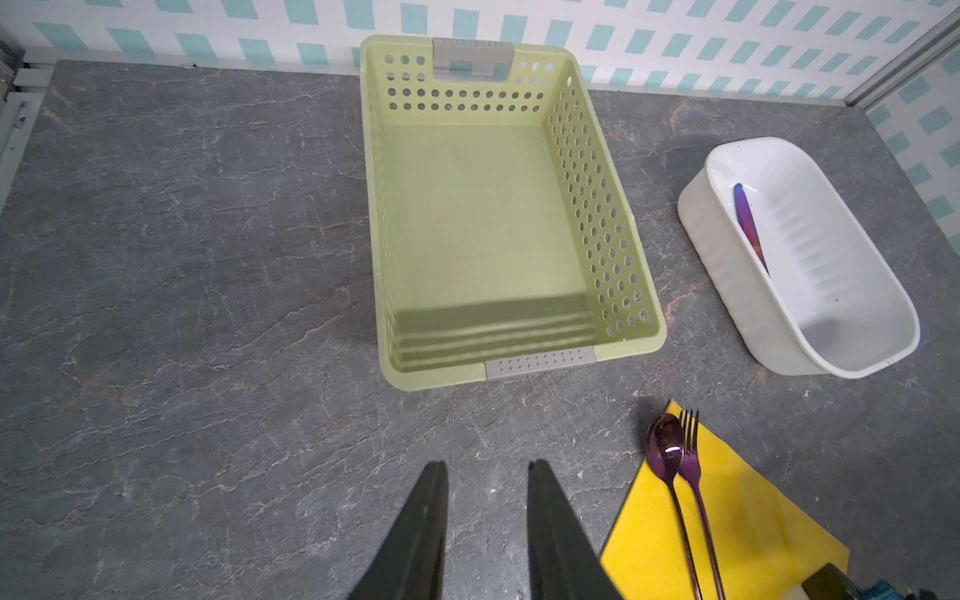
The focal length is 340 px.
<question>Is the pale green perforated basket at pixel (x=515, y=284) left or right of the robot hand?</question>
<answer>Right</answer>
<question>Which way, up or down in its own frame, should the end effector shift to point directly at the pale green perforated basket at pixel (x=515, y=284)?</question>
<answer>Down</answer>
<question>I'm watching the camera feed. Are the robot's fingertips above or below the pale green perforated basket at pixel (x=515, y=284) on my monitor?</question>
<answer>Below</answer>
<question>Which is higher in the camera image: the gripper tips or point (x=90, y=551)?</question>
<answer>The gripper tips</answer>
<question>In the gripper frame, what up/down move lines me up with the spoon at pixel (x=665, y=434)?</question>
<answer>Down: 15.0 centimeters</answer>
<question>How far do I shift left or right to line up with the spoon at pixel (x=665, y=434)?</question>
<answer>Right: 15.9 centimeters</answer>
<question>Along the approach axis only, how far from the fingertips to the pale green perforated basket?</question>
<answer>23.8 centimeters</answer>
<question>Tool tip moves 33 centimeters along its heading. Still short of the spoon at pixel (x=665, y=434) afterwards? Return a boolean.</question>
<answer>False</answer>
